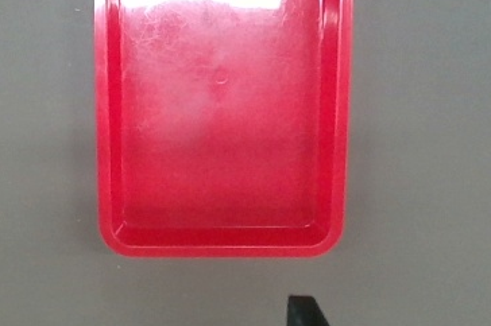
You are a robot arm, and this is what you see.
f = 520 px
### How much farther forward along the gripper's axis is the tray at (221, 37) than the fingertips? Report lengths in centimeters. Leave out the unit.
41

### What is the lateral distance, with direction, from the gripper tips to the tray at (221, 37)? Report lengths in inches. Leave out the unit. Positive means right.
3

